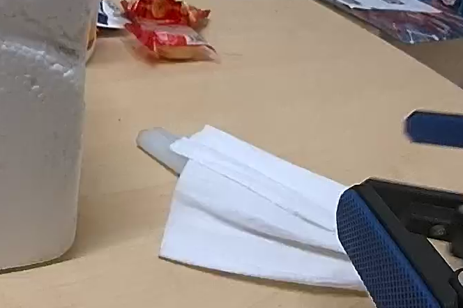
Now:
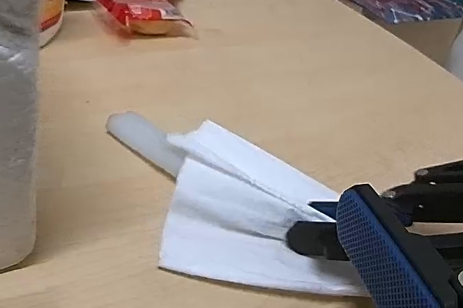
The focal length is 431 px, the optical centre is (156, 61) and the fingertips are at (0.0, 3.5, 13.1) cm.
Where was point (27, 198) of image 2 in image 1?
[71, 196]
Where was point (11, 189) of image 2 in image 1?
[58, 187]
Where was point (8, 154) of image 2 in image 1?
[58, 155]
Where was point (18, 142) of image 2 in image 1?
[67, 145]
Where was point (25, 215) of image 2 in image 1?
[69, 212]
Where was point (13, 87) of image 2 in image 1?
[65, 98]
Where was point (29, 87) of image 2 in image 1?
[78, 98]
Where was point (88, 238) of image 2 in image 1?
[119, 237]
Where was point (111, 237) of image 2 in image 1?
[140, 236]
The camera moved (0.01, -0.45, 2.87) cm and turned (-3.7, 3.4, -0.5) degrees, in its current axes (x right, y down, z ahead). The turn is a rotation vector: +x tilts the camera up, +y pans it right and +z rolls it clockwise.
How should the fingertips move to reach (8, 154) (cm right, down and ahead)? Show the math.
Match in image 1: (58, 155)
Lens distortion: large, but it mostly cancels out here
Without the rotation = (58, 155) rotated by (3.7, -3.4, 0.5) degrees = (31, 126)
Shift in y = 126 − 154 = -28 px
Pixels from centre = 126 − 61 = 65 px
Depth = (focal length × move down − pixels from centre × move ahead) ÷ shift = (431 × (-0.45) − 65 × 2.87) ÷ (-28) = (-193.95 − 186.55) ÷ (-28) = -380.5 ÷ (-28) = 13.6 cm
Right of the camera ≈ -4.9 cm
Down from the camera ≈ 3.1 cm
From the fingertips = (right, down, depth) − fingertips = (-4.9, 3.1, 13.6) − (0.0, 3.5, 13.1) = (-4.9, -0.4, 0.5) cm
Would closing now pinch that exact spot? maybe
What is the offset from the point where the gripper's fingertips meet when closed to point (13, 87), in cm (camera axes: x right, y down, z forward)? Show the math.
Match in image 1: (65, 98)
Lens distortion: too large to triangulate
Depth by eye ≈ 11.8 cm
Right of the camera ≈ -4.1 cm
Down from the camera ≈ 0.7 cm
From the fingertips = (right, down, depth) − fingertips = (-4.1, 0.7, 11.8) − (0.0, 3.5, 13.1) = (-4.1, -2.8, -1.3) cm
Would closing now pinch that exact spot? no
